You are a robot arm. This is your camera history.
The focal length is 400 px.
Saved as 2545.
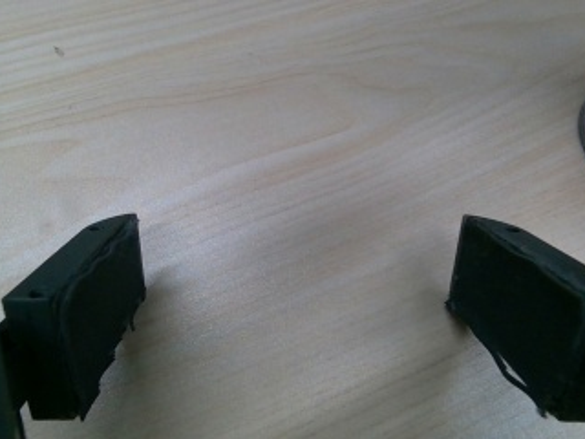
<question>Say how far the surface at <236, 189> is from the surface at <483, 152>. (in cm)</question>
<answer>7.8 centimetres</answer>
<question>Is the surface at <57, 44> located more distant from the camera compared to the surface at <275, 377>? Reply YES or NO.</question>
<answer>YES</answer>
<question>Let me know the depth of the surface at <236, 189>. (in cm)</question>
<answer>11.6 centimetres</answer>
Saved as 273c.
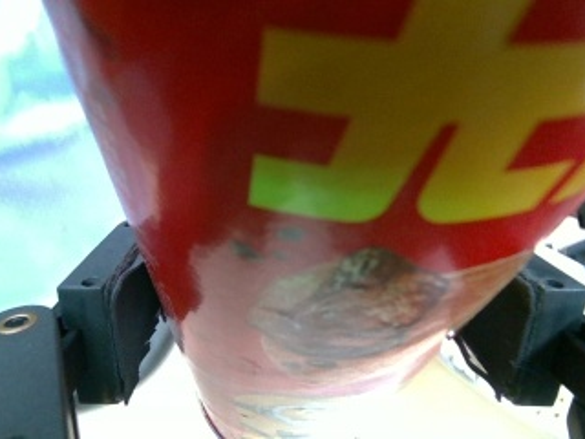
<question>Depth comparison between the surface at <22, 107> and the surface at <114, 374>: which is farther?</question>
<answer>the surface at <22, 107></answer>
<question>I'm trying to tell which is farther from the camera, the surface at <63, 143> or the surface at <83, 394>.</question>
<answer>the surface at <63, 143></answer>
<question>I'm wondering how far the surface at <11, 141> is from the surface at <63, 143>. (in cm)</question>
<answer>3.6 centimetres</answer>
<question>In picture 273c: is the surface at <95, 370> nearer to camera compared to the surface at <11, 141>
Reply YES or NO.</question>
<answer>YES</answer>
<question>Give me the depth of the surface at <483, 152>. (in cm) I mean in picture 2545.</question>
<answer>12.8 centimetres</answer>
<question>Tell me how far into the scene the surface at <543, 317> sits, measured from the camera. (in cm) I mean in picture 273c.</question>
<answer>7.5 centimetres</answer>
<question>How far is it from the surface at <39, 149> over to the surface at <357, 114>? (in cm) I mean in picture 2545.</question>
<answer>10.3 centimetres</answer>
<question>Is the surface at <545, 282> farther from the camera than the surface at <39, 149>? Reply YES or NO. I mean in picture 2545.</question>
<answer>NO</answer>
